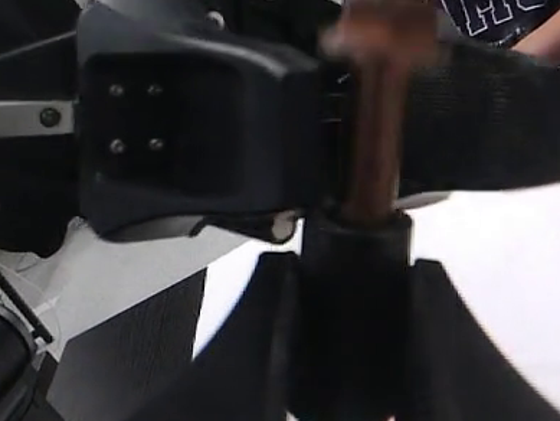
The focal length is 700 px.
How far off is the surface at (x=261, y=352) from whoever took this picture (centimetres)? 9.0cm
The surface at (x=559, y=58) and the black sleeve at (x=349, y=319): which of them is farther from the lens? the surface at (x=559, y=58)
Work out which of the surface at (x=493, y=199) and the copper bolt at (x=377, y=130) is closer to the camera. the copper bolt at (x=377, y=130)
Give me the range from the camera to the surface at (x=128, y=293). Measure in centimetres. 302.4cm
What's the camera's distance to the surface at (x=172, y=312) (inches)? 27.8in
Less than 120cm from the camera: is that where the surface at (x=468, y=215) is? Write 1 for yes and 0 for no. 1
